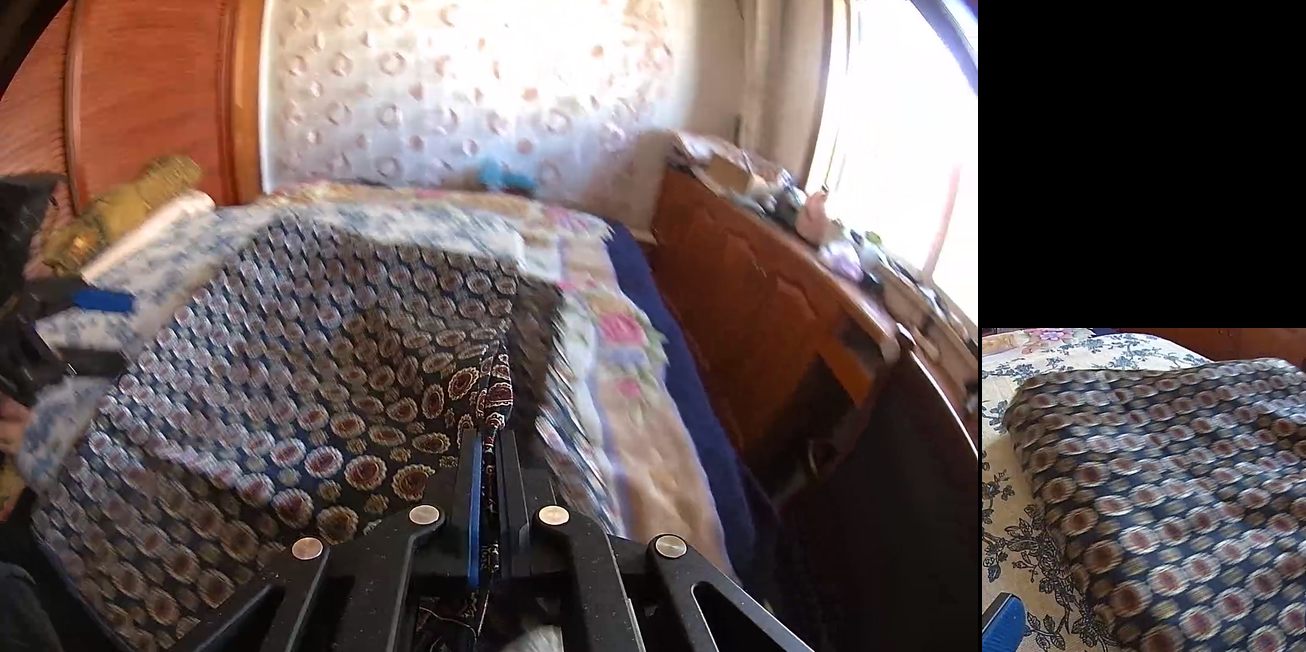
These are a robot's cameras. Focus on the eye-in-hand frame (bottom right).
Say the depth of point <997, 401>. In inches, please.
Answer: I'd say 11.7 in.
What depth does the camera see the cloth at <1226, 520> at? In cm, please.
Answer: About 17.6 cm from the camera.
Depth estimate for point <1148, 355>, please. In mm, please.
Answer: I'd say 373 mm.
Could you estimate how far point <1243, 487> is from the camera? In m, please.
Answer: Depth: 0.194 m.
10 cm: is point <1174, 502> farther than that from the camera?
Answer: yes
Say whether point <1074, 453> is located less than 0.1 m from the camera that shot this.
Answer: no
